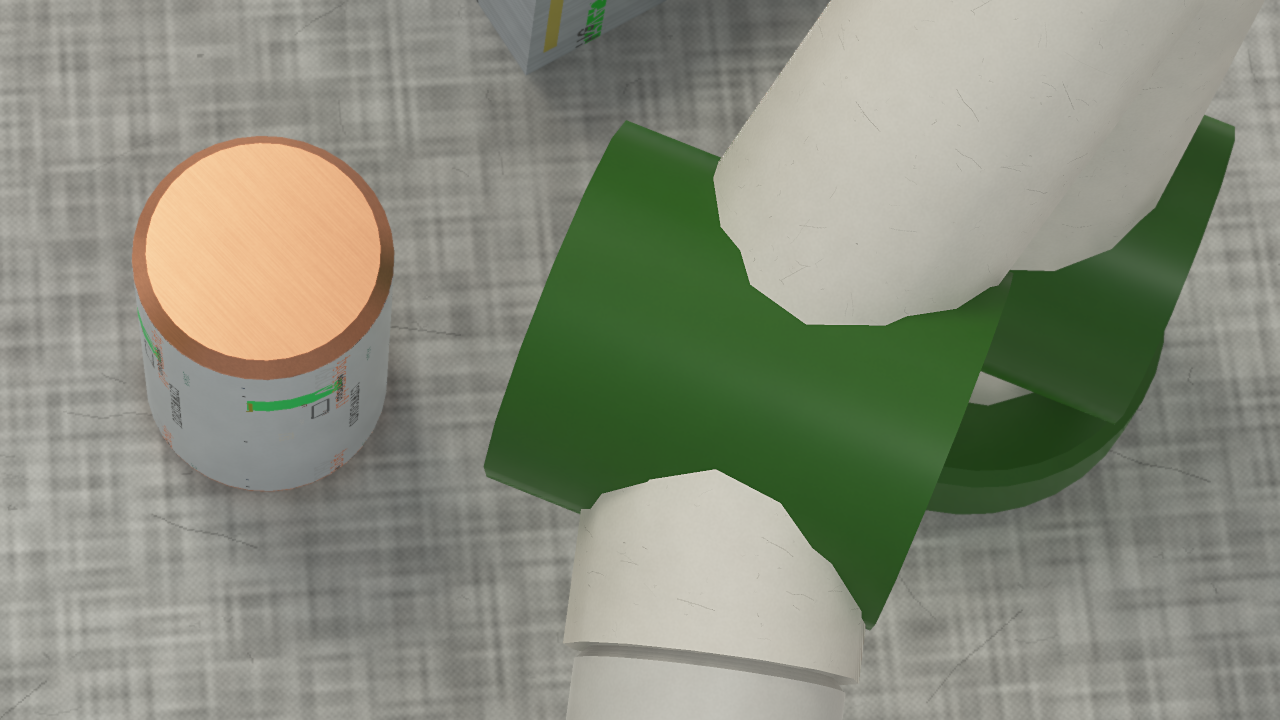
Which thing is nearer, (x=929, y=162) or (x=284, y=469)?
(x=929, y=162)

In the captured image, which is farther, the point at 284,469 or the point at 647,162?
the point at 284,469

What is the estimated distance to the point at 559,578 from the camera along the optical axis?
113.4cm

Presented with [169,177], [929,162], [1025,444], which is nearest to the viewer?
[929,162]

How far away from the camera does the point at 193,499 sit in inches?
44.61

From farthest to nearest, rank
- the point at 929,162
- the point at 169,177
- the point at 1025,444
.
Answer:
the point at 1025,444
the point at 169,177
the point at 929,162

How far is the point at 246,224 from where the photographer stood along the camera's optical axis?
1.05 meters

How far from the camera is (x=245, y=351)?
1.03 meters

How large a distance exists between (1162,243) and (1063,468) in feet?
0.39

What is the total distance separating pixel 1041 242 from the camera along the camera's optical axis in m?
1.02

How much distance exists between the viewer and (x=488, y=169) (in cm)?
117.9

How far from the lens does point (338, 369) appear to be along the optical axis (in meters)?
1.05

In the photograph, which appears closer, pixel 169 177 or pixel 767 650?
pixel 767 650

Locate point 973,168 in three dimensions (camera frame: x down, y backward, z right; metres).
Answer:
(-0.043, -0.838, 0.075)

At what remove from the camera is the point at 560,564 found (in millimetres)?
1136

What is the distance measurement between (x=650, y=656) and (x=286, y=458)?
27.4 cm

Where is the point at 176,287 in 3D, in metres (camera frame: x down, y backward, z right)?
(-0.020, -1.039, -0.130)

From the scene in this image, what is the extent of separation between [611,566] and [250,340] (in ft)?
0.68

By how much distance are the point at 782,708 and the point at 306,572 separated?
30.6cm

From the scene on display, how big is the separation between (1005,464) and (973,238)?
283mm

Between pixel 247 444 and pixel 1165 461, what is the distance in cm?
29.0

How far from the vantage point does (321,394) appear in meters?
1.06

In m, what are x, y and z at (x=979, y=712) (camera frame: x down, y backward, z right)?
(0.108, -1.131, 0.104)
